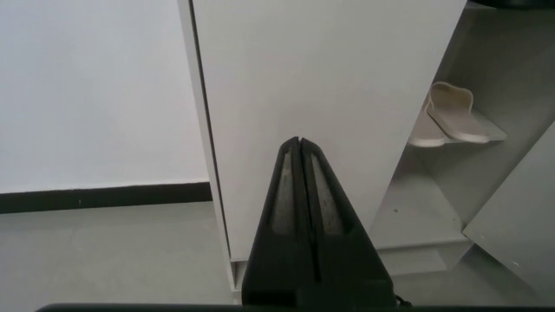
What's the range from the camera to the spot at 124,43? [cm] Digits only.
53.2
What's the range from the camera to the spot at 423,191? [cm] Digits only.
69.7
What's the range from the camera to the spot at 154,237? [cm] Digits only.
74.5
